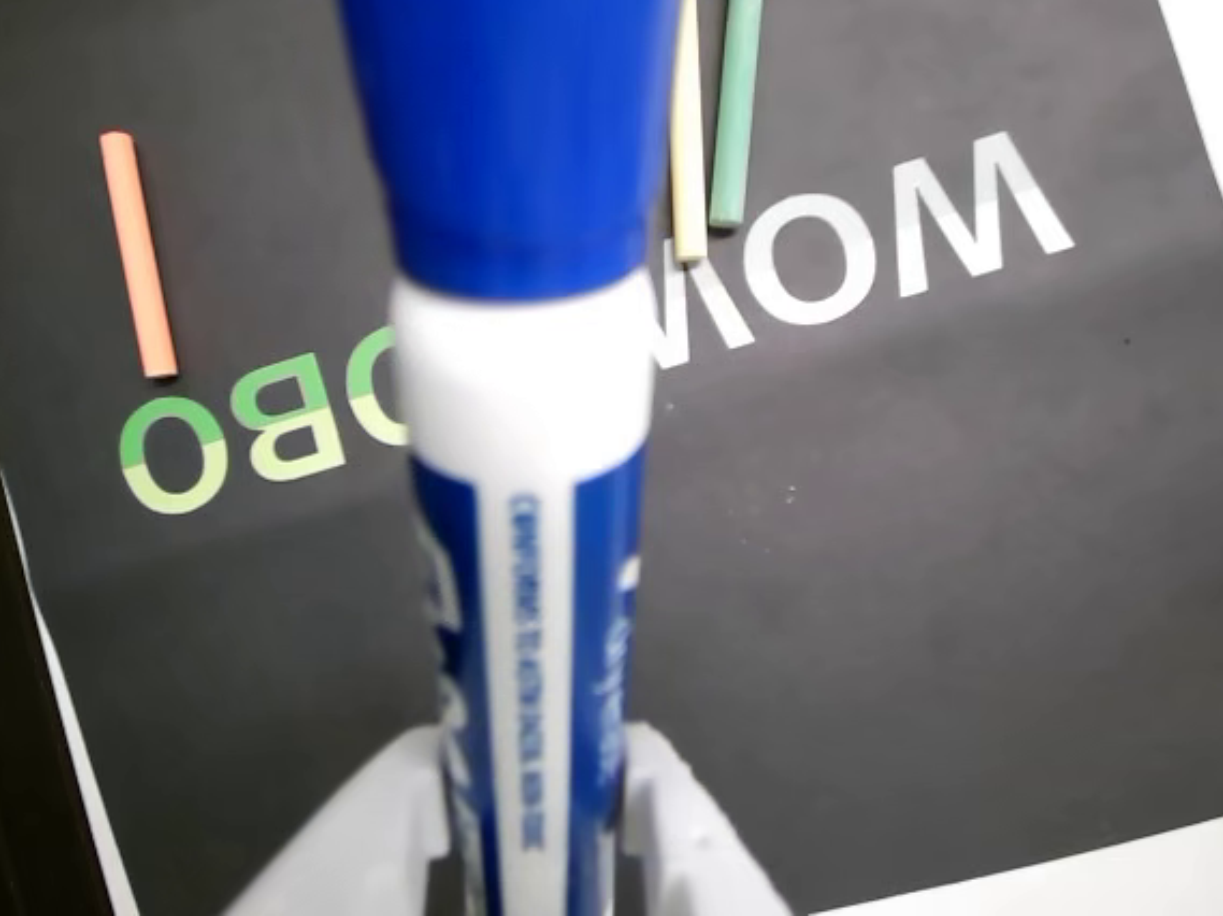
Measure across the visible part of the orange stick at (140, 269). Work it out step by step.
Actual size ≈ 8.2 cm
Endpoints: (113, 131), (162, 378)
Apparent size = √((162 - 113)² + (378 - 131)²) = 252 px
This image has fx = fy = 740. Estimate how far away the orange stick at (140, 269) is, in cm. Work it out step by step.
Depth = focal length · actual size / apparent size = 740 · 8.2 / 252 = 24.1 cm
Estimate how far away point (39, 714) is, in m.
0.985
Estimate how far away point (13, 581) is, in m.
0.962
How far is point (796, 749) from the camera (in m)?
0.235
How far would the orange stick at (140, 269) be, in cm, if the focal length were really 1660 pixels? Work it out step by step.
Depth = focal length · actual size / apparent size = 1660 · 8.2 / 252 = 54.0 cm
